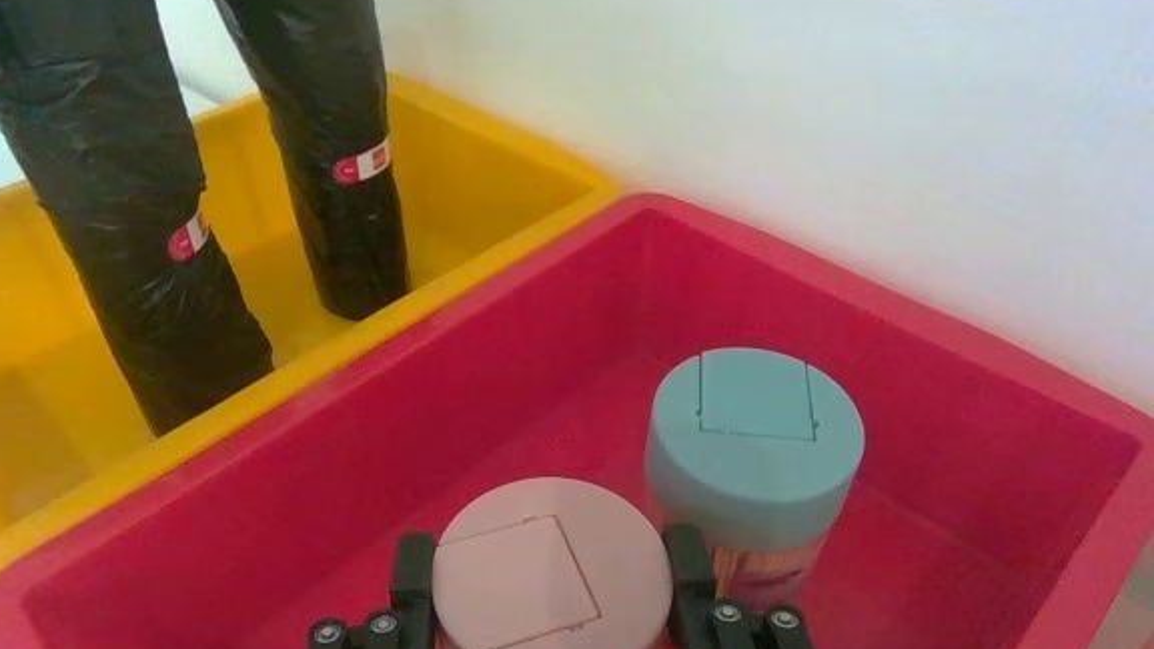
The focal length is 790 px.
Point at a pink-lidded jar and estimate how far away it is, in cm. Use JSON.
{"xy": [549, 597], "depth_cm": 15.5}
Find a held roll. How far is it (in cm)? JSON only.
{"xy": [105, 147], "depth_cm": 20.4}
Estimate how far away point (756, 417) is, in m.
0.18
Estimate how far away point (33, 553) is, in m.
0.18
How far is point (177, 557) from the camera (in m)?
0.20
